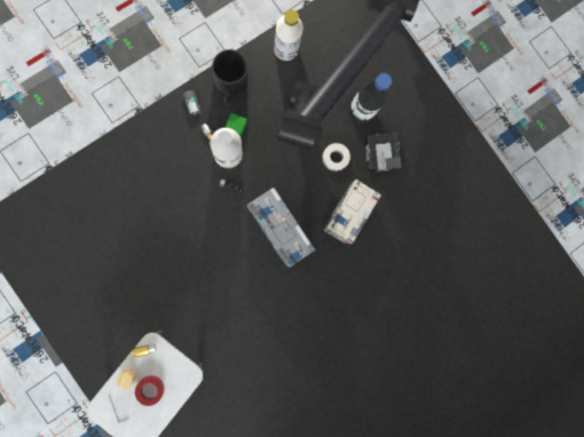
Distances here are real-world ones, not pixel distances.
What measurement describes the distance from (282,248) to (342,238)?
143 millimetres

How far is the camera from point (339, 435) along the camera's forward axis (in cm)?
124.3

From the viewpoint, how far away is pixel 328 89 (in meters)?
1.01

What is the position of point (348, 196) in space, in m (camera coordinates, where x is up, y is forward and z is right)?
(0.049, 1.204, 0.124)

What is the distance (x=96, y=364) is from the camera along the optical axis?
3.989 ft

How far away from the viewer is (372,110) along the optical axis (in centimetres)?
117.7

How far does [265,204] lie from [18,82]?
3.829ft

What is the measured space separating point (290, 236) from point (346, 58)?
1.251 feet

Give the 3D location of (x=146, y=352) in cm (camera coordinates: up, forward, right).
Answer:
(-26.1, 108.3, -28.4)

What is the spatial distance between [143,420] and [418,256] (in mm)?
688

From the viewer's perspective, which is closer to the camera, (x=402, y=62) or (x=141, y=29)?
(x=402, y=62)

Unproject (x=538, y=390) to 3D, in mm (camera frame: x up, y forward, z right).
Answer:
(-401, 1283, 575)

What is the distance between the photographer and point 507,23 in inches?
78.25

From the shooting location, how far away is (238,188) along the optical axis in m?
1.25

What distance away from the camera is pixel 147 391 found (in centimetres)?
109.5

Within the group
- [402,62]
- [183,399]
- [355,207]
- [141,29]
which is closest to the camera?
[183,399]

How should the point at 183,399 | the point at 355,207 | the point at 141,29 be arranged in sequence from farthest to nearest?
the point at 141,29
the point at 355,207
the point at 183,399

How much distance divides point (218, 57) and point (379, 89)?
1.221 feet

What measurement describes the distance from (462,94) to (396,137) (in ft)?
2.68

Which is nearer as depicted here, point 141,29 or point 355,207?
point 355,207

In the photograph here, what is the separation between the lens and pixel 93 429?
70.24 inches

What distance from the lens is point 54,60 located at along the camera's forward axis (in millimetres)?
1858
